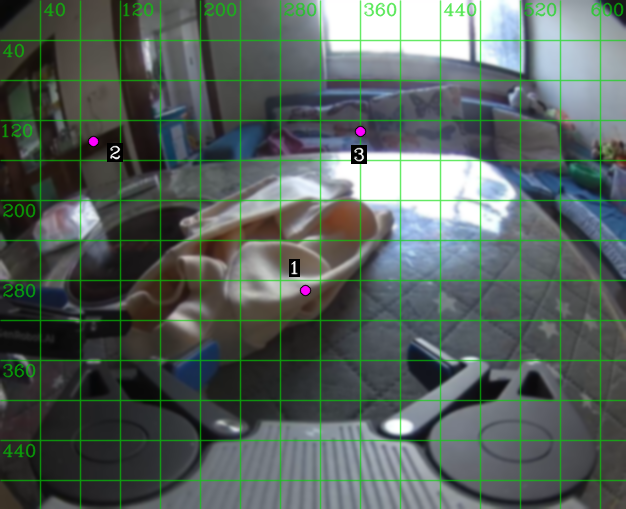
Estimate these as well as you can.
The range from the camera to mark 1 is 19 cm.
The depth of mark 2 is 152 cm.
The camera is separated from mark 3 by 160 cm.
